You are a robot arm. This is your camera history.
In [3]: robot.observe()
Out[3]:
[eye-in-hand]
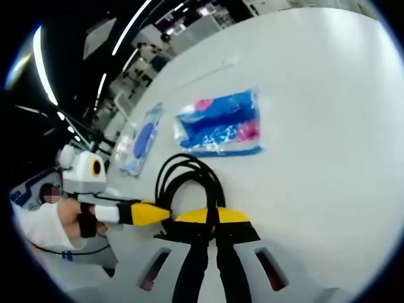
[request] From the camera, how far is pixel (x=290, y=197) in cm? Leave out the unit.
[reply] 10.0
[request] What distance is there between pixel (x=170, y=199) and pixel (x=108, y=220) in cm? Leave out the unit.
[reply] 9.4
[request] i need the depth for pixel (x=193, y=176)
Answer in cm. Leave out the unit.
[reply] 16.8
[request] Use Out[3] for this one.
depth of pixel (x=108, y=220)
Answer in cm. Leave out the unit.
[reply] 10.9
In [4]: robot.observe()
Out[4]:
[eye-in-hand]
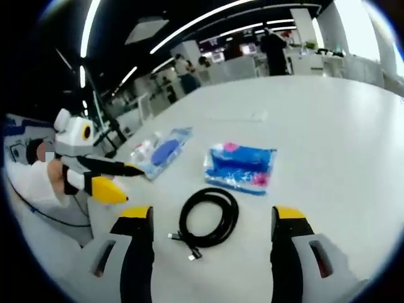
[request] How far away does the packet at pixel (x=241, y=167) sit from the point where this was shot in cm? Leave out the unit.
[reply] 24.3
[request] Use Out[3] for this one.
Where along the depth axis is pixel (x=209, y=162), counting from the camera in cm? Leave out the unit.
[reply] 17.7
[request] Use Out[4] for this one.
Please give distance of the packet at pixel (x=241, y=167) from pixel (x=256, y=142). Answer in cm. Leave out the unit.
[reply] 9.2
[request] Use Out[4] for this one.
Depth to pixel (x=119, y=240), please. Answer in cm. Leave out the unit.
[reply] 4.9
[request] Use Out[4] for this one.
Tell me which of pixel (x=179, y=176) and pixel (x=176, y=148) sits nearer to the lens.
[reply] pixel (x=179, y=176)
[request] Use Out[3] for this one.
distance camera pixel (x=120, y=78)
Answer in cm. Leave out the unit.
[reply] 354.3
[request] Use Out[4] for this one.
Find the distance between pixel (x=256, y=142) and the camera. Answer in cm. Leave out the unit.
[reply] 30.2
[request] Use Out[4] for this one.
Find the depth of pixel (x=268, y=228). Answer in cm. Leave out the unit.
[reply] 15.0
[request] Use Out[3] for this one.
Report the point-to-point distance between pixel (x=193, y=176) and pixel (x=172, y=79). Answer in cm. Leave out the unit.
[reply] 49.2
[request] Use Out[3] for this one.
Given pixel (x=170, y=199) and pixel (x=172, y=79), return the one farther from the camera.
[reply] pixel (x=172, y=79)
